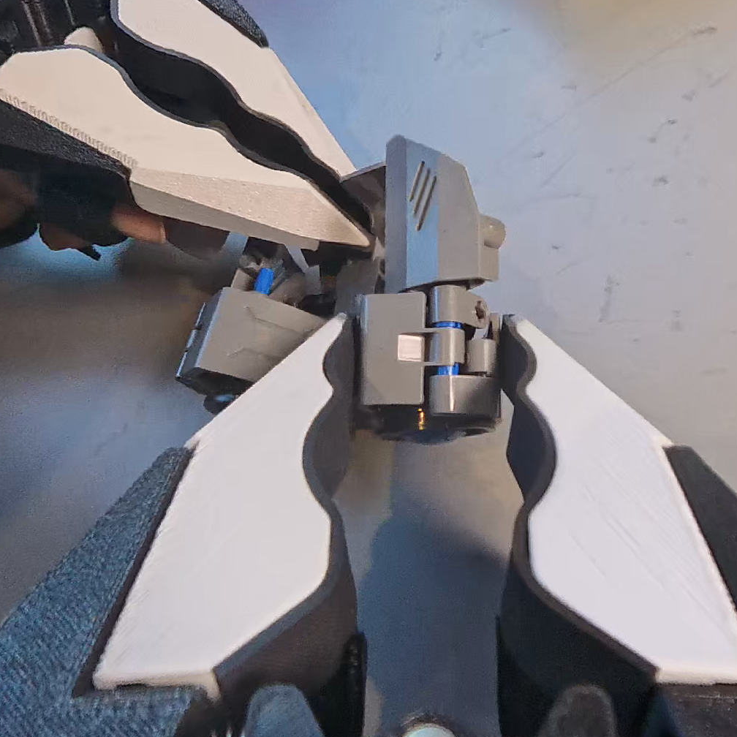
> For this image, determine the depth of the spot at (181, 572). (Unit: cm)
About 7.6 centimetres.
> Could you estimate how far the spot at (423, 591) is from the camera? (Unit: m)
I'd estimate 0.160 metres.
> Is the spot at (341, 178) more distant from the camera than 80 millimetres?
yes
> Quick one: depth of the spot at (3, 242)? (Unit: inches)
That's 11.0 inches.
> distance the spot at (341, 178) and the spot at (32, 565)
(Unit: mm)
About 170 millimetres.
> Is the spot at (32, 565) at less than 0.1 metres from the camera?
no
